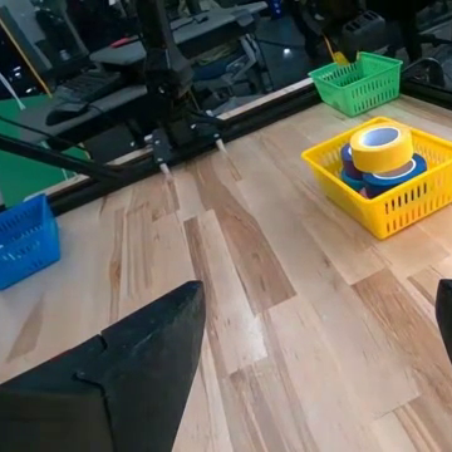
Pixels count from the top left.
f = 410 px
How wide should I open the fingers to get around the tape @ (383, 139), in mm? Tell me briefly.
Measured across, the tape @ (383, 139) comes to 57 millimeters.
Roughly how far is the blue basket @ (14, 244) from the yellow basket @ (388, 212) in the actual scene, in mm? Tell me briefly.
The yellow basket @ (388, 212) lies at a distance from the blue basket @ (14, 244) of about 487 millimeters.
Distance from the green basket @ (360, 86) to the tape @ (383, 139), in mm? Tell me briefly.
The 3D distance between the tape @ (383, 139) and the green basket @ (360, 86) comes to 264 millimeters.
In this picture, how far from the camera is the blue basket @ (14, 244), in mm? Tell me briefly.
In camera coordinates, the blue basket @ (14, 244) has a depth of 538 millimeters.
